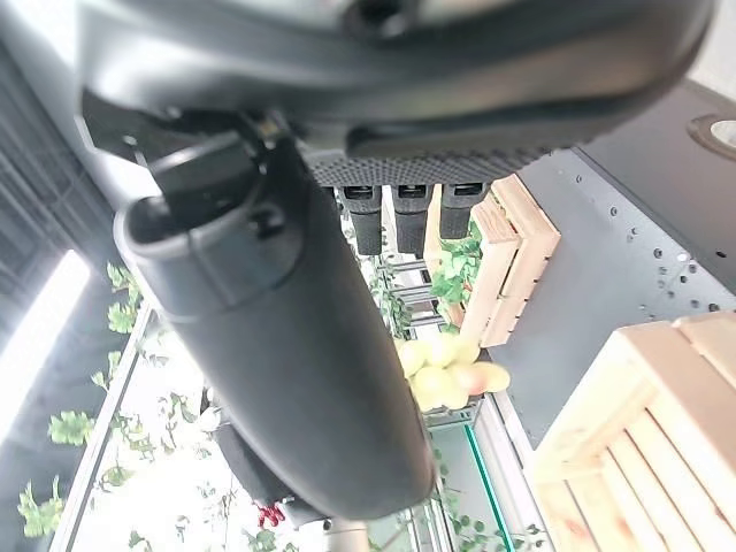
Comparing the spot at (550,244) and the spot at (462,163), the more distant object is the spot at (550,244).
Measured from the camera, the spot at (564,255) is 587 millimetres away.
Between the spot at (393,489) and the spot at (202,33), the one that comes first in depth is the spot at (202,33).
Measured from the camera, the spot at (375,208) is 142 millimetres away.
The range from the camera to the spot at (516,326) is 791 millimetres.
